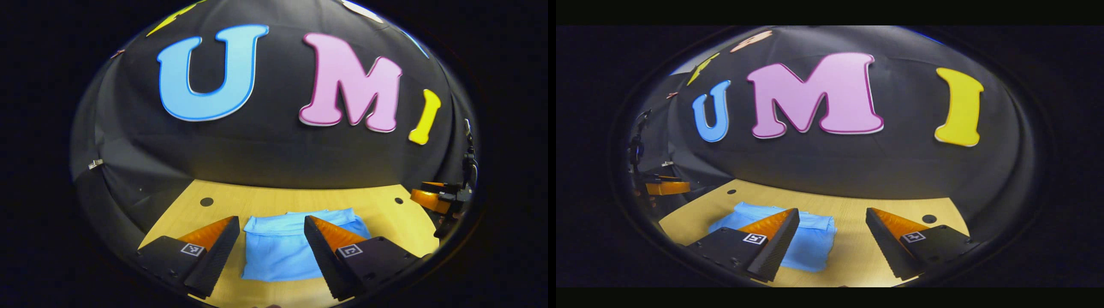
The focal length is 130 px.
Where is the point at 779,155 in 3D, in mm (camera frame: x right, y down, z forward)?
(-168, -34, 404)

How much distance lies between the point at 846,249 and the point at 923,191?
379 mm

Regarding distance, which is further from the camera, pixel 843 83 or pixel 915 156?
pixel 915 156

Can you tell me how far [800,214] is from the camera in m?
0.41

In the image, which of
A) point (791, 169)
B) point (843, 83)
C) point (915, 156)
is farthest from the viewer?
point (791, 169)

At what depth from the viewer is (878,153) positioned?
0.34 metres

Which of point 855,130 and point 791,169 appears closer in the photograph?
point 855,130

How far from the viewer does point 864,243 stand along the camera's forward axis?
28.4 cm

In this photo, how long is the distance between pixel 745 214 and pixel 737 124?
37.1 centimetres

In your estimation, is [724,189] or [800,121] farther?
[724,189]

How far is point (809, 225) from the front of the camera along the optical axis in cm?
34.3

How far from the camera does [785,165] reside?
432 millimetres

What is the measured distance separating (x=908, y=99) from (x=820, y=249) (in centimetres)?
48.7

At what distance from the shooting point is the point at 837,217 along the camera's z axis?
1.346 ft

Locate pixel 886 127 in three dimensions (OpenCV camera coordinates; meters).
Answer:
(0.141, -0.104, 0.292)

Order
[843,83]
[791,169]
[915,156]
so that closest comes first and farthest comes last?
[843,83] < [915,156] < [791,169]

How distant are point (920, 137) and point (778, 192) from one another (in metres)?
0.61

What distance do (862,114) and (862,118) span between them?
13 mm

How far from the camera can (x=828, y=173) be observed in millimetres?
419

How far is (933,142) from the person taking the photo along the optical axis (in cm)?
28.1

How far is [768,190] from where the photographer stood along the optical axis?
56.1 centimetres

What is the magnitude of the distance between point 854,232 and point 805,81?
1.561 ft

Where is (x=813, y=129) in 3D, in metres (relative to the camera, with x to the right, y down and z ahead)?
(-0.042, -0.101, 0.323)
